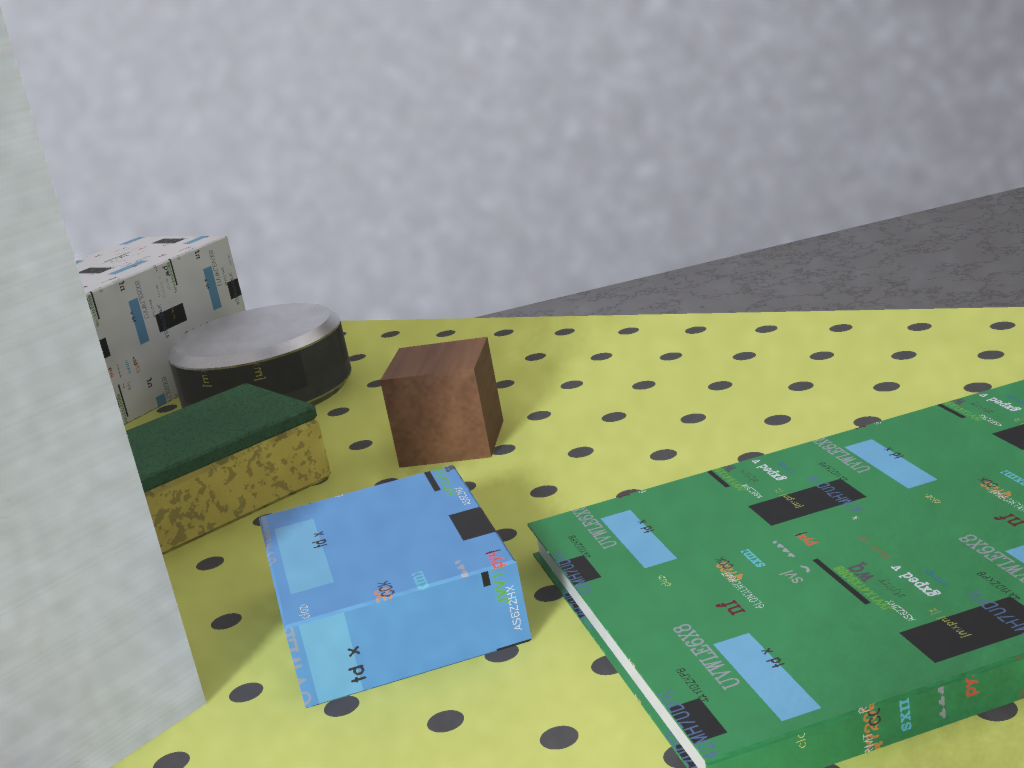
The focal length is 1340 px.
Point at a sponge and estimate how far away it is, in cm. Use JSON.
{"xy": [225, 460], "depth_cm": 51.9}
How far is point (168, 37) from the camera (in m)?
3.34
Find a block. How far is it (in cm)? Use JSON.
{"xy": [442, 402], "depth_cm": 53.6}
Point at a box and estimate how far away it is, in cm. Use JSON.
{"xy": [391, 584], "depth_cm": 39.3}
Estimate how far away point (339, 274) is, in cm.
361.5
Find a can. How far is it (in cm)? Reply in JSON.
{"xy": [264, 354], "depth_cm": 61.9}
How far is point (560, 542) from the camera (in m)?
0.43
